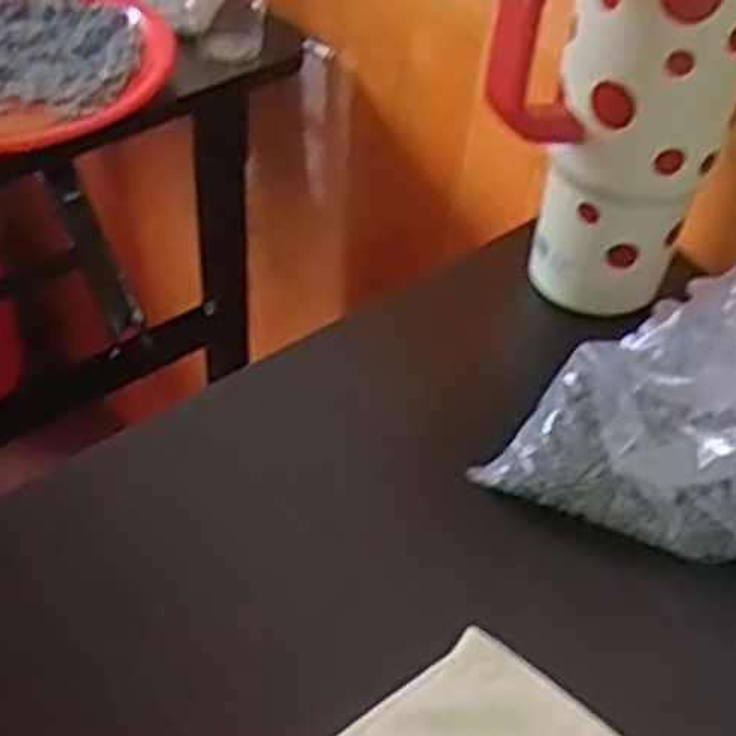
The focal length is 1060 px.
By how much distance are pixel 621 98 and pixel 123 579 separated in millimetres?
314

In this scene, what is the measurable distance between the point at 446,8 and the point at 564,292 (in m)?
0.262

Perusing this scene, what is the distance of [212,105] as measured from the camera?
0.787 meters

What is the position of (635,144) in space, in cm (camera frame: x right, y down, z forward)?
(12.2, -10.2, 50.8)

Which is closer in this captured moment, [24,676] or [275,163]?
[24,676]

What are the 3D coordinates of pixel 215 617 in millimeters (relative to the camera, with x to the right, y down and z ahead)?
(-72, 118, 493)

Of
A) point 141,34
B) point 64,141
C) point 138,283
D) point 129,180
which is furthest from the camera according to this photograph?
point 138,283

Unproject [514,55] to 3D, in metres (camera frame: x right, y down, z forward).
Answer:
(0.063, -0.136, 0.481)

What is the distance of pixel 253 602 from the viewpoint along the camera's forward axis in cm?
50.5

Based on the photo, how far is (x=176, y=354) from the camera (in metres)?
0.948

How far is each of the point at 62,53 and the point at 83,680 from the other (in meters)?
0.488

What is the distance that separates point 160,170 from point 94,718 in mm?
950

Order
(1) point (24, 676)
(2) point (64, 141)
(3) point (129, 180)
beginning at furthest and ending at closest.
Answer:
(3) point (129, 180) → (2) point (64, 141) → (1) point (24, 676)

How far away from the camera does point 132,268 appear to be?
1.402 metres

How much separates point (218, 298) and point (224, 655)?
0.499 m

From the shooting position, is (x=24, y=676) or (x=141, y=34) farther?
(x=141, y=34)

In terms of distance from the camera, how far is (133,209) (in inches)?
52.45

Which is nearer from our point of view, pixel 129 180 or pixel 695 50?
pixel 695 50

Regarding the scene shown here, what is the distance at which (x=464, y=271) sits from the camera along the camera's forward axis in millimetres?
614

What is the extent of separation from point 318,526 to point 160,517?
0.095 meters

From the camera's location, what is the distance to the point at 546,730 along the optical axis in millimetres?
397

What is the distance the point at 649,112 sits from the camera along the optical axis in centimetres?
49.8

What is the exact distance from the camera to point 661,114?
498mm
